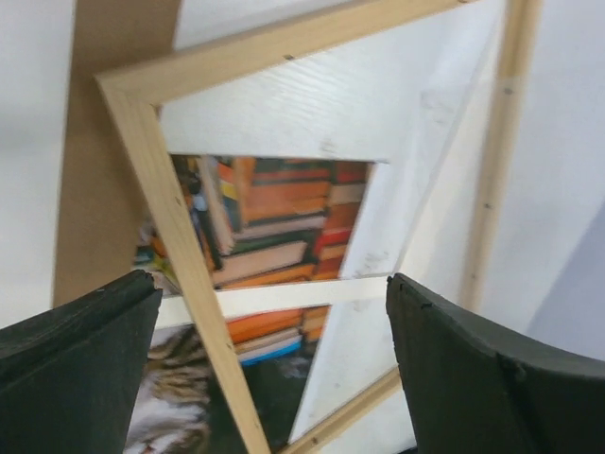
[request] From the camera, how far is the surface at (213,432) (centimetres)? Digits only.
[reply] 36.1
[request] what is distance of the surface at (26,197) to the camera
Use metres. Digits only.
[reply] 0.190
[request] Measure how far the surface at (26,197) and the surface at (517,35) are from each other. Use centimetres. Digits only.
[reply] 38.2
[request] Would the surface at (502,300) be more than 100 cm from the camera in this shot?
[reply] no
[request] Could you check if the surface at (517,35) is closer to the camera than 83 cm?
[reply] yes
